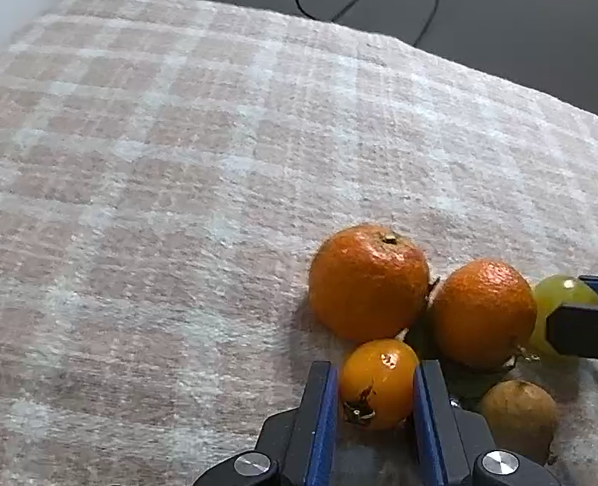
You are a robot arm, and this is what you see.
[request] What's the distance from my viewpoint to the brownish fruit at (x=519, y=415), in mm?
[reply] 117 mm.
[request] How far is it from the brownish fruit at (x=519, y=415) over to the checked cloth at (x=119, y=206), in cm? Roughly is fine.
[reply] 15 cm.
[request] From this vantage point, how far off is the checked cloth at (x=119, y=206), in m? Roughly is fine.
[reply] 0.17 m.
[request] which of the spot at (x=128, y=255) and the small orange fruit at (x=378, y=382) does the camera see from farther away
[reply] The spot at (x=128, y=255).
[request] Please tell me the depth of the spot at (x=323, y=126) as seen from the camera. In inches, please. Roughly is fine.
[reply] 9 in.
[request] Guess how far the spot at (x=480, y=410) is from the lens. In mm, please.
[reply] 126 mm.
